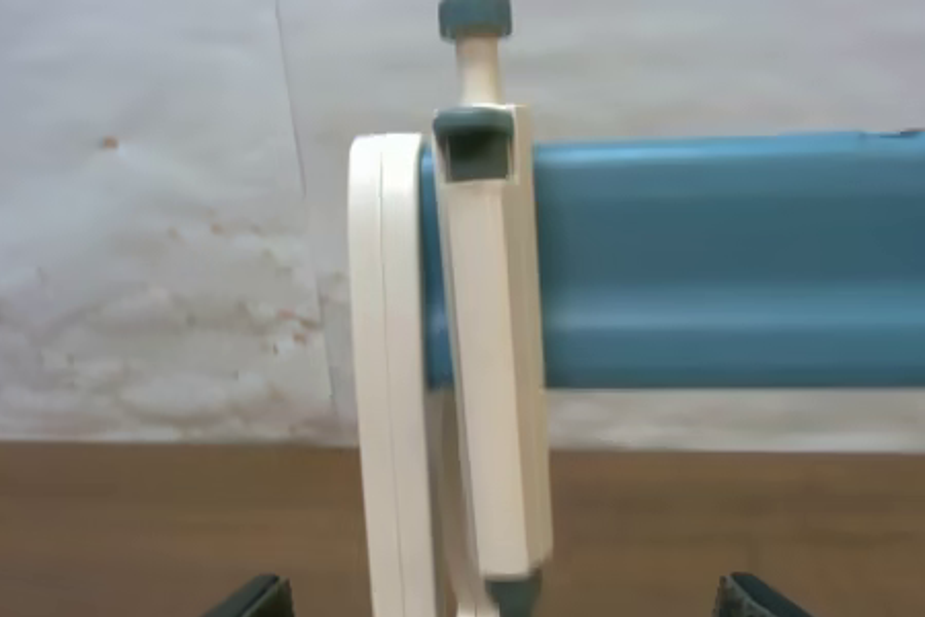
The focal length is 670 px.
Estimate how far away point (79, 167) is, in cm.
49.7
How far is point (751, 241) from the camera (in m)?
0.186
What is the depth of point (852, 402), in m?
0.504
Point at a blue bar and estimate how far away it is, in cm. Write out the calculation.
Location: (913, 258)
Opposite edges: (848, 134), (850, 385)
Size in the image = √((850 - 848)² + (385 - 134)²) = 251 px
True size ≈ 6.8 cm
Distance from the camera = focal length × true size / size in the image = 670 × 6.8 / 251 = 18.2 cm
